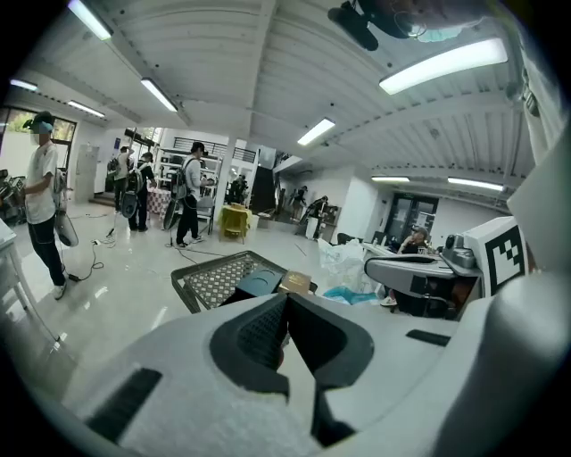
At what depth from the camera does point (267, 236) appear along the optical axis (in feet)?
11.637

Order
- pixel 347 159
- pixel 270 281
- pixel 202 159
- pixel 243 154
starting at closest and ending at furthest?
pixel 270 281
pixel 202 159
pixel 347 159
pixel 243 154

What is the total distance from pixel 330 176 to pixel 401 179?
234.9 centimetres

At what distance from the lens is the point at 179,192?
4.975ft

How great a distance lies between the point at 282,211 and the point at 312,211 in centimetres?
201.5

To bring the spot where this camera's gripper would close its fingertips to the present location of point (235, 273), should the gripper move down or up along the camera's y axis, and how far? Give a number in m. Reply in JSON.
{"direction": "down", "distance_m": 0.219}

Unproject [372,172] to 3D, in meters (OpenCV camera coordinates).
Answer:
(2.906, -1.858, 3.888)

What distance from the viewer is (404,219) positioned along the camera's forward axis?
413.6 centimetres

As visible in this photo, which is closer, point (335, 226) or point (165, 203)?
point (165, 203)

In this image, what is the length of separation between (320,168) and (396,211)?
3499mm

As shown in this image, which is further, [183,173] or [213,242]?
[213,242]

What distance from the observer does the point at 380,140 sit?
219.5cm

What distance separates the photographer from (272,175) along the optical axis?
621.7 cm

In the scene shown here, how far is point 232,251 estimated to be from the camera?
7.619 feet

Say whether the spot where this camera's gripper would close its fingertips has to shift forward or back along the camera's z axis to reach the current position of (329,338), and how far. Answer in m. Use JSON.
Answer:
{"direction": "back", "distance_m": 0.050}

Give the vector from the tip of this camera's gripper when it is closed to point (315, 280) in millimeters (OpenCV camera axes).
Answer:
(469, 806, 1964)

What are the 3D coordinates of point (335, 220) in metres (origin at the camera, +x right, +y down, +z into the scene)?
(1.564, -0.223, 4.145)

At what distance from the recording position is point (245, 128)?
311.7cm

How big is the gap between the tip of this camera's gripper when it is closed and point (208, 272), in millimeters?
749

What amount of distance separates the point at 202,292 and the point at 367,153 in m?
4.143

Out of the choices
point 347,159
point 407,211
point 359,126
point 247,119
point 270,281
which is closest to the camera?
point 270,281

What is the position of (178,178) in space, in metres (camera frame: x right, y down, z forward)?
(-1.416, -0.660, 1.445)

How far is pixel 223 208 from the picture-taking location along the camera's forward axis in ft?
7.904

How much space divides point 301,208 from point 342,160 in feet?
7.934

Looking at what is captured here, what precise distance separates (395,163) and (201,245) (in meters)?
4.985

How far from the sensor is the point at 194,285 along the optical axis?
55.2 cm

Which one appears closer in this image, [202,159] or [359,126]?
[359,126]
